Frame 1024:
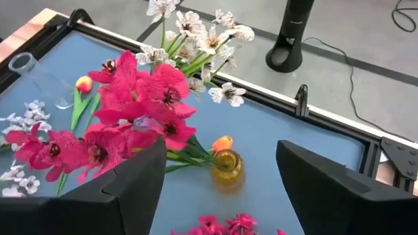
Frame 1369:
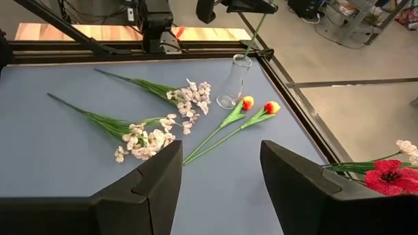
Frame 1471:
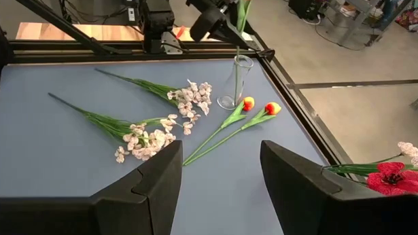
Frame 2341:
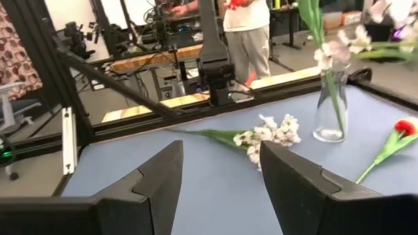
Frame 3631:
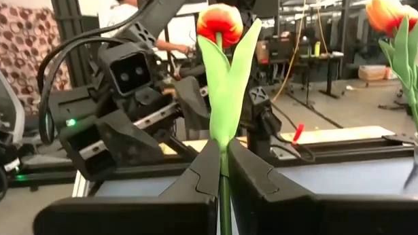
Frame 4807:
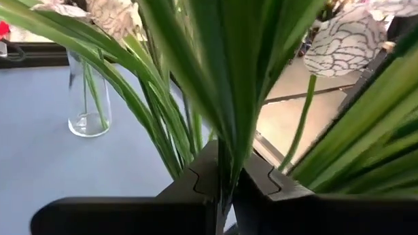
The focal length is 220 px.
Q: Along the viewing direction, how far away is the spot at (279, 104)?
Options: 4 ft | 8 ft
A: 8 ft
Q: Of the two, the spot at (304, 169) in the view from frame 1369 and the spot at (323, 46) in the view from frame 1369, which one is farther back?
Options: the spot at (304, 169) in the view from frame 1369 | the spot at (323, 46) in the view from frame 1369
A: the spot at (323, 46) in the view from frame 1369
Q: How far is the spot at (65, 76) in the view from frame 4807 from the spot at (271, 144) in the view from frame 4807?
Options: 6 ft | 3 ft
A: 6 ft
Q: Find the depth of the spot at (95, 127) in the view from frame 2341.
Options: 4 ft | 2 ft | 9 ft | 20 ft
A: 2 ft
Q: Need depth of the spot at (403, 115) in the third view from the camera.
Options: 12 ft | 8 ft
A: 8 ft
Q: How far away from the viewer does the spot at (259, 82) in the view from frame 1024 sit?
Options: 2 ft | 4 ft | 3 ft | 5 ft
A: 5 ft
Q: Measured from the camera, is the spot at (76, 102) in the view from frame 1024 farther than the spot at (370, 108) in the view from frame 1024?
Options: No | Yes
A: No
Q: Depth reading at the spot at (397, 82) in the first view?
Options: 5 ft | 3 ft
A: 5 ft
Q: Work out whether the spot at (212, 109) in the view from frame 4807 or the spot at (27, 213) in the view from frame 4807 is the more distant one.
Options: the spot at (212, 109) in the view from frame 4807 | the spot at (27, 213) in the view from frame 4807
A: the spot at (27, 213) in the view from frame 4807
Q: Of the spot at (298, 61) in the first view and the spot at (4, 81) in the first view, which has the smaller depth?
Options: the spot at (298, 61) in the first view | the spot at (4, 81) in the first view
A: the spot at (4, 81) in the first view
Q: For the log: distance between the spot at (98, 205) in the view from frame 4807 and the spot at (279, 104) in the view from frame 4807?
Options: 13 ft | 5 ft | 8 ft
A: 8 ft
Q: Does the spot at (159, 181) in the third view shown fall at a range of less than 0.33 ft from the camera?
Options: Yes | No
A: Yes
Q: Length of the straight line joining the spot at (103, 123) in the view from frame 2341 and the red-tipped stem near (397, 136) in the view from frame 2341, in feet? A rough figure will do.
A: 2 ft
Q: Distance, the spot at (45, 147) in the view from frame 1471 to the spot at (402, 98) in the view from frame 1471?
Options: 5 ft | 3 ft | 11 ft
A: 11 ft
